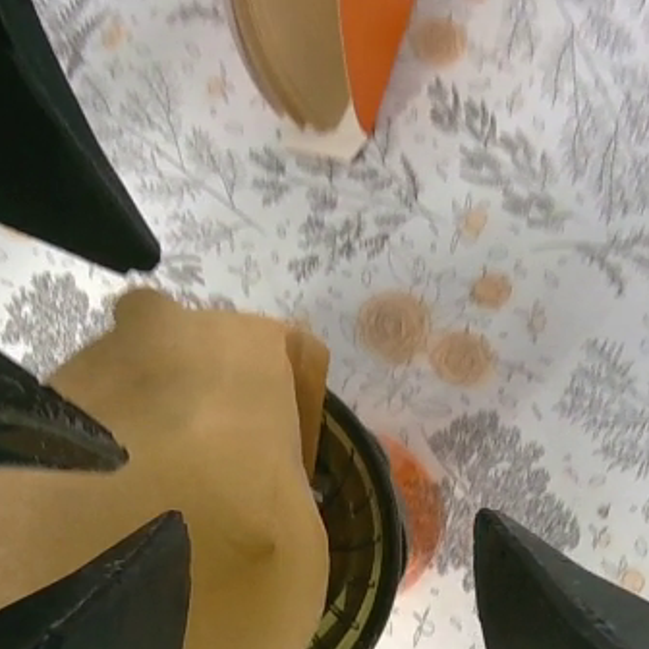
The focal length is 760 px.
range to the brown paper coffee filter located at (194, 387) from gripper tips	5.6 centimeters
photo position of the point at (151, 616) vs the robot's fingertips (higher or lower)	lower
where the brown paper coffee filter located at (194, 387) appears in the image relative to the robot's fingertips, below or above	above
